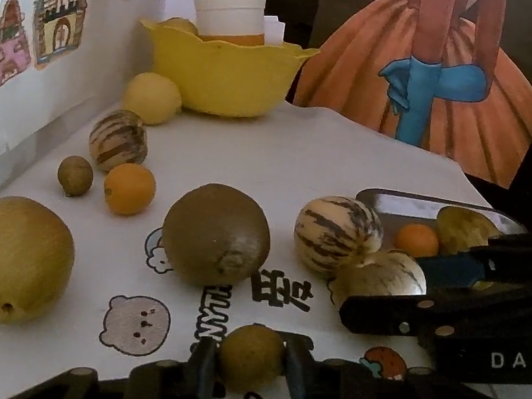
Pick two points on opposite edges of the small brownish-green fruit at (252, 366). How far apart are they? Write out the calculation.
Real span ≈ 2.7 cm
Endpoints: (248, 325), (255, 390)
Span in pixels = √((255 - 248)² + (390 - 325)²) = 65 px
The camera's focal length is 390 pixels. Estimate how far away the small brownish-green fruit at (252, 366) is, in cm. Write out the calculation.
Distance = focal length × real span / span in pixels = 390 × 2.7 / 65 = 16.2 cm
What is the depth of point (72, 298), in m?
0.182
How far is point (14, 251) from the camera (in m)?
0.137
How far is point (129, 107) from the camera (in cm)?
37.2
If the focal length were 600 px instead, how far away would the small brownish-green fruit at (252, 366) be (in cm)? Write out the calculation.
Distance = focal length × real span / span in pixels = 600 × 2.7 / 65 = 24.9 cm
